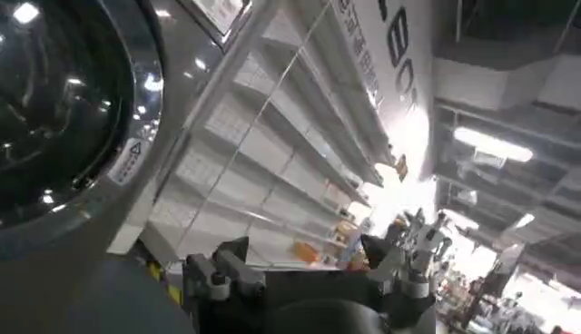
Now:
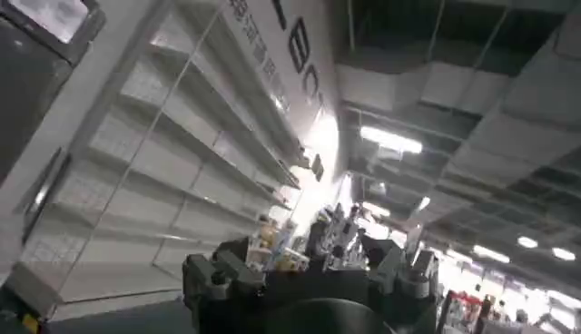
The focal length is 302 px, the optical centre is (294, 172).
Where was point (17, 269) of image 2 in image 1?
[148, 226]
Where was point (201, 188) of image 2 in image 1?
[290, 175]
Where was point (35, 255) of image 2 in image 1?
[160, 216]
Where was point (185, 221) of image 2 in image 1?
[273, 204]
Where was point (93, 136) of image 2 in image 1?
[209, 119]
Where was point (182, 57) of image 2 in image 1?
[290, 49]
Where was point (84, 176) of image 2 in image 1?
[200, 154]
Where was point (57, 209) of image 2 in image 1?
[178, 179]
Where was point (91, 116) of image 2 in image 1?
[208, 101]
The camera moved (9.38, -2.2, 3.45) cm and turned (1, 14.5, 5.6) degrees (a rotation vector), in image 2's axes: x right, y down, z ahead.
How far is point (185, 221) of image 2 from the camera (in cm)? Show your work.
In image 1: (273, 204)
Lens distortion: small
Corrected for the turn = (273, 204) rotated by (-1, -14.5, -5.6) degrees = (197, 217)
Shift in x = 197 − 185 = 12 px
Pixels from centre = 197 − 294 = -97 px
Depth = (focal length × move right − pixels from centre × move ahead) ÷ shift = (302 × 9.38 − (-97) × 3.45) ÷ 12 = (2832.76 − (-334.65)) ÷ 12 = 3167.41 ÷ 12 = 264.0 cm
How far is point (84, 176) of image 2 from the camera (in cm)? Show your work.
In image 1: (200, 154)
Lens distortion: small
Corrected for the turn = (200, 154) rotated by (-1, -14.5, -5.6) degrees = (106, 172)
Shift in x = 106 − 84 = 22 px
Pixels from centre = 106 − 294 = -188 px
Depth = (focal length × move right − pixels from centre × move ahead) ÷ shift = (302 × 9.38 − (-188) × 3.45) ÷ 22 = (2832.76 − (-648.6)) ÷ 22 = 3481.36 ÷ 22 = 158.2 cm
